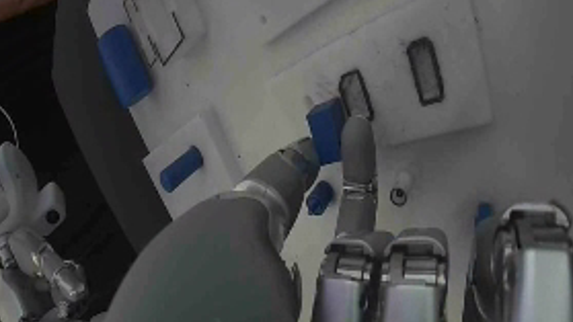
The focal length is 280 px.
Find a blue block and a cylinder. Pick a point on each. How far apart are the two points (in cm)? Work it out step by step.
Blue block: at (122, 60), depth ~ 21.5 cm
Cylinder: at (192, 161), depth ~ 22.4 cm
Offset in the image plane ~ 10.5 cm
Depth offset = 22.4 - 21.5 = 0.9 cm
Distance = sqrt(offset in the image plane**2 + depth offset**2) = sqrt(10.5**2 + 0.9**2) = 10.5 cm
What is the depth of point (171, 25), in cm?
16.9
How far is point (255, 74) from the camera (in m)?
0.177
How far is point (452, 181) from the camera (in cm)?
13.8
